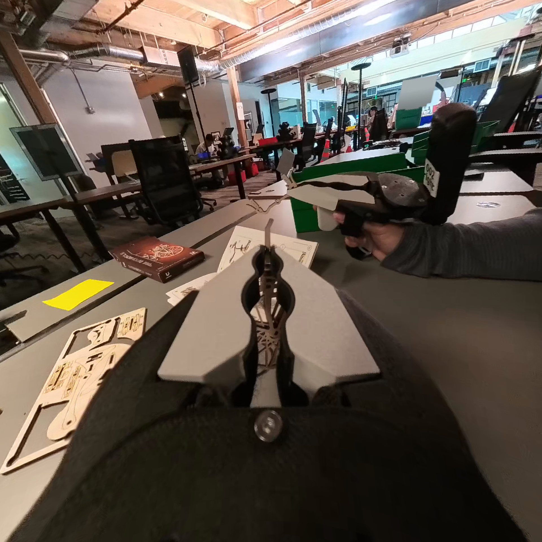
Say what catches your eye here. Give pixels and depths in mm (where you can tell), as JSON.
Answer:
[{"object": "dark red box", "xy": [158, 258], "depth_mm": 429}, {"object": "yellow note", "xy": [77, 293], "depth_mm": 397}, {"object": "grey table", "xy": [439, 322], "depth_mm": 226}, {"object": "open instruction booklet", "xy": [243, 246]}, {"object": "cut-out wooden sheet", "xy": [88, 352], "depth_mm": 261}]

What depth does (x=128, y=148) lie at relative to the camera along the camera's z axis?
7.134 feet

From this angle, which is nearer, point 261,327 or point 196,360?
point 196,360

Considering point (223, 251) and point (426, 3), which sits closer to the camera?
point (223, 251)

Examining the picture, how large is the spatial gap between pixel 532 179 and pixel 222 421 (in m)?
1.065

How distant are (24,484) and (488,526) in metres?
0.264

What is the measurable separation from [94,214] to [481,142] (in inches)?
210.56

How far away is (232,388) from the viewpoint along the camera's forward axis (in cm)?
7.1

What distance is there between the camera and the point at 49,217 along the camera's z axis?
6.249 ft

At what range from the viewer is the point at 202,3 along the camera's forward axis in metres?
4.045

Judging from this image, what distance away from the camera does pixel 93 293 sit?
387 mm

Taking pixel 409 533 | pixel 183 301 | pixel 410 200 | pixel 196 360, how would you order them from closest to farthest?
pixel 409 533, pixel 196 360, pixel 183 301, pixel 410 200

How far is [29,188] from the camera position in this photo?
485.8 cm

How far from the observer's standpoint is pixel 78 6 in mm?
2796

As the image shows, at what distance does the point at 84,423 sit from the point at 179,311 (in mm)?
39

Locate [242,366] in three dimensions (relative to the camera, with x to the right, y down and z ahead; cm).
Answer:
(-0.9, 2.9, 6.9)

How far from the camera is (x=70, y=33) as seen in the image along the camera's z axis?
389.2 centimetres

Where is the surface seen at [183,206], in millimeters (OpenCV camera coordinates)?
(-822, -609, 2146)
